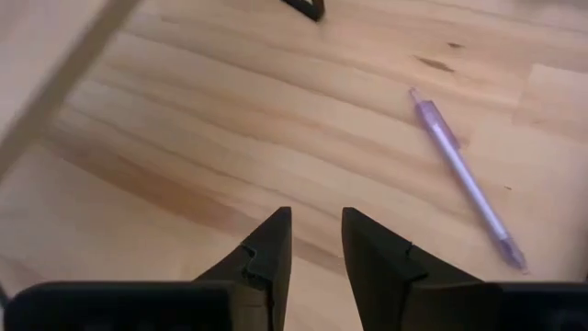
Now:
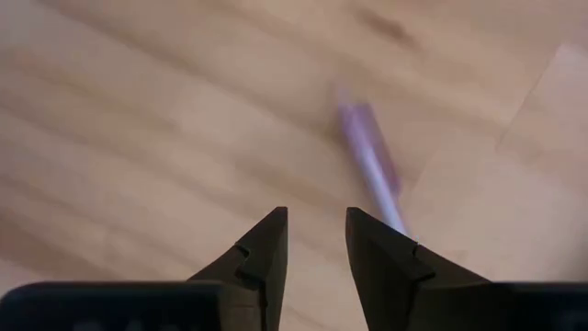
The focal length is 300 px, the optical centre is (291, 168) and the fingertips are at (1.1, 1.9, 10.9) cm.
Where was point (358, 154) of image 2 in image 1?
[429, 128]
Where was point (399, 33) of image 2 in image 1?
[442, 66]
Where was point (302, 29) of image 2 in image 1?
[385, 67]
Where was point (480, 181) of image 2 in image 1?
[509, 140]
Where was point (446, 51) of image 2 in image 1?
[471, 72]
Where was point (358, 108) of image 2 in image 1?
[425, 104]
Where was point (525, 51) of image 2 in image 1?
[515, 68]
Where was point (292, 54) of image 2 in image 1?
[380, 79]
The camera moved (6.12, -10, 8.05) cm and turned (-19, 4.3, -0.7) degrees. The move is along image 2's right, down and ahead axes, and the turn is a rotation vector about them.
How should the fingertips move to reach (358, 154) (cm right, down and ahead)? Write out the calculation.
Same point in image 1: (429, 128)
Lens distortion: small
Without the rotation = (429, 128) rotated by (19, -4.3, 0.7) degrees = (416, 23)
Shift in y = 23 - 154 = -131 px
Pixels from centre = 23 - 168 = -145 px
Depth = (focal length * move down - pixels from centre * move ahead) / shift = (300 * (-10) - (-145) * 8.05) / (-131) = (-3000 - (-1167.25)) / (-131) = -1832.75 / (-131) = 14.0 cm
Right of the camera = (x - centre x) * depth / focal length = (358 - 291) * 14.0 / 300 = 3.1 cm
Down from the camera = (y - centre y) * depth / focal length = (154 - 168) * 14.0 / 300 = -0.7 cm
Offset = (right, down, depth) - fingertips = (3.1, -0.7, 14.0) - (1.1, 1.9, 10.9) = (2.0, -2.6, 3.1) cm
Between the fingers? no
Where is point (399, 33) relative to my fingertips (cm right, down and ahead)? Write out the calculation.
Same point in image 1: (442, 66)
Lens distortion: small
Without the rotation = (442, 66) rotated by (19, -4.3, 0.7) degrees = (442, -55)
Shift in y = -55 - 33 = -88 px
Pixels from centre = -55 - 168 = -223 px
Depth = (focal length * move down - pixels from centre * move ahead) / shift = (300 * (-10) - (-223) * 8.05) / (-88) = (-3000 - (-1795.15)) / (-88) = -1204.85 / (-88) = 13.7 cm
Right of the camera = (x - centre x) * depth / focal length = (399 - 291) * 13.7 / 300 = 4.9 cm
Down from the camera = (y - centre y) * depth / focal length = (33 - 168) * 13.7 / 300 = -6.2 cm
Offset = (right, down, depth) - fingertips = (4.9, -6.2, 13.7) - (1.1, 1.9, 10.9) = (3.8, -8.1, 2.8) cm
Between the fingers? no
